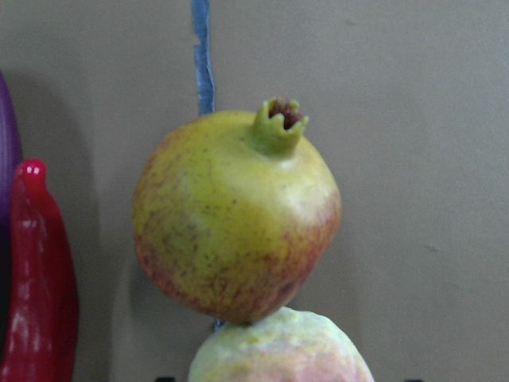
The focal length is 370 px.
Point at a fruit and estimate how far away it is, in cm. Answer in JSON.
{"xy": [237, 202], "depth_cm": 11.0}
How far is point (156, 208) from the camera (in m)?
0.118
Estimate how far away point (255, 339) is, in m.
0.127
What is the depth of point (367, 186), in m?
0.187
